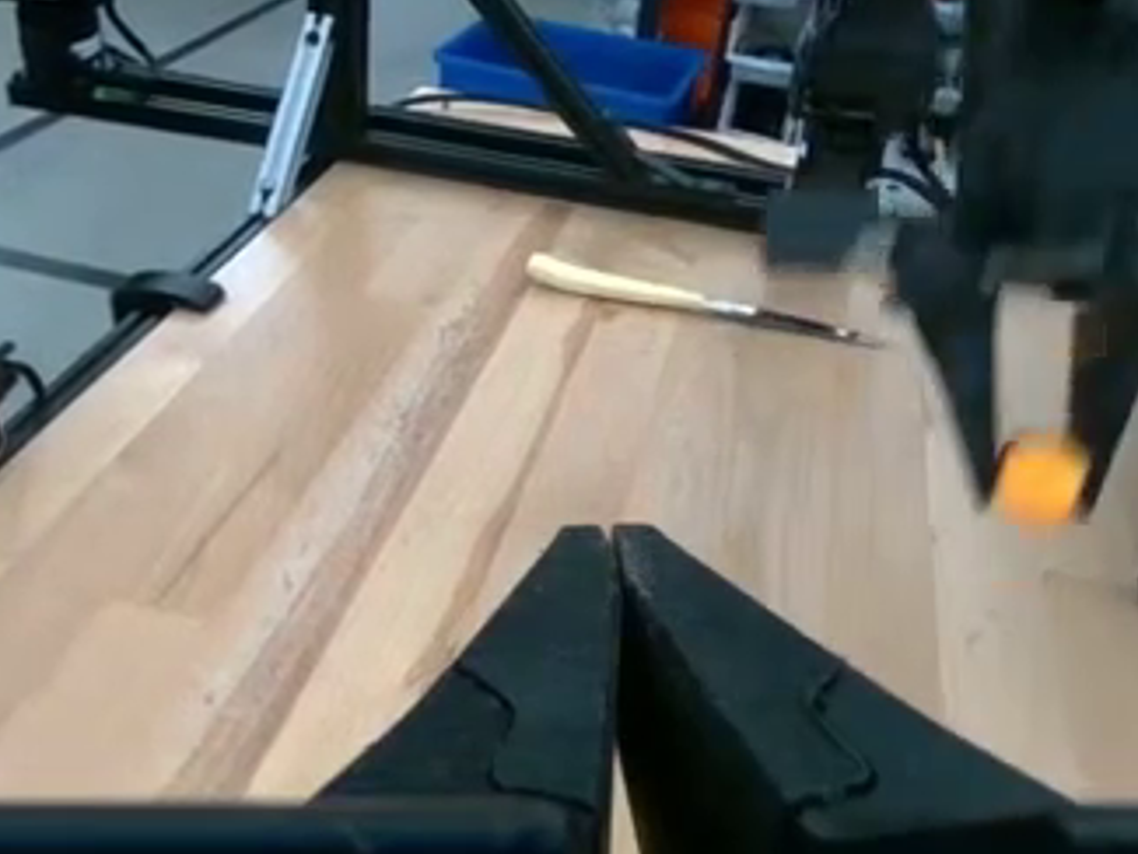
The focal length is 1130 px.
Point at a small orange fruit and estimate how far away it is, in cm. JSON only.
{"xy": [1041, 463], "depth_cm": 36.1}
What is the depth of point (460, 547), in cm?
49.2
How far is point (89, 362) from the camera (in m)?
0.595
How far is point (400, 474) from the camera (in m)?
0.532
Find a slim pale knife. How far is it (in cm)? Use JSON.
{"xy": [551, 271], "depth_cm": 70.0}
